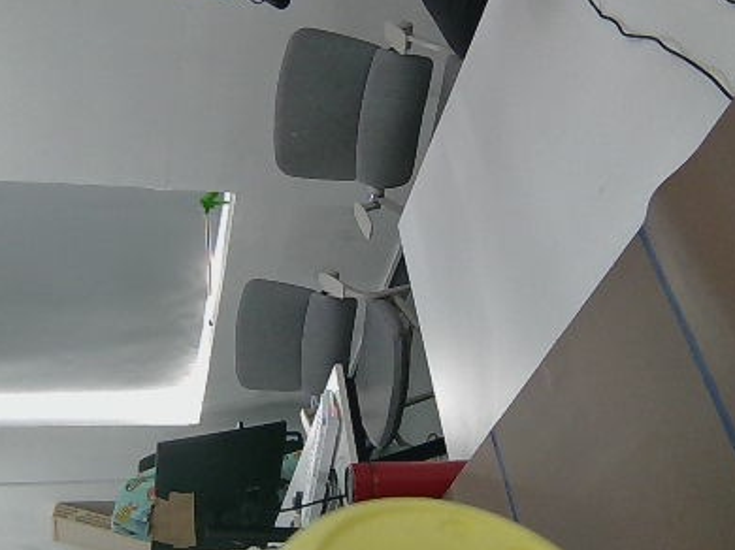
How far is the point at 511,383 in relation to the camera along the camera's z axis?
1.305m

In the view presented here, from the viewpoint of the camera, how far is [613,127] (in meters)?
1.061

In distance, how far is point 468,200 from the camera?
1480 mm

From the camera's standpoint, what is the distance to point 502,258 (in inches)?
52.94

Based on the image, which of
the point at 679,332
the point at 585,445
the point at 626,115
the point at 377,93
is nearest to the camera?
the point at 679,332

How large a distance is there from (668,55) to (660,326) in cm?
34.4

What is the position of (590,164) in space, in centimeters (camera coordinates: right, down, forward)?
(28.2, -13.9, 110.6)

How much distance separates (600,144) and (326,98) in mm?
1532

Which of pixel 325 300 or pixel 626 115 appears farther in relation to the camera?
pixel 325 300

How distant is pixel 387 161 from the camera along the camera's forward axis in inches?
100.41

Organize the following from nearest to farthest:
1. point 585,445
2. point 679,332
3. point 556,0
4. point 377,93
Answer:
1. point 679,332
2. point 585,445
3. point 556,0
4. point 377,93

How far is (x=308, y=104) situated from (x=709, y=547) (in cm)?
198.9

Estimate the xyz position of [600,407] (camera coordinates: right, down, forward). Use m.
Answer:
(0.234, 0.134, 0.878)

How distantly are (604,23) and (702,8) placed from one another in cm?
19.0

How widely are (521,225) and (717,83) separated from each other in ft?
1.464

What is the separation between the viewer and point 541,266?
4.019 feet

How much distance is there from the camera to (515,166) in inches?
51.61

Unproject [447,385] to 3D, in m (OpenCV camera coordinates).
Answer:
(0.142, 0.196, 1.547)

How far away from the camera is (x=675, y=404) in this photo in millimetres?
762

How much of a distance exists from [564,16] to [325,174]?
4.930 feet

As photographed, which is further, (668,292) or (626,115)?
(626,115)

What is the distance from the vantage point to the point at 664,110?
0.966m

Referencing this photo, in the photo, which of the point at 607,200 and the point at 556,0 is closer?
the point at 607,200
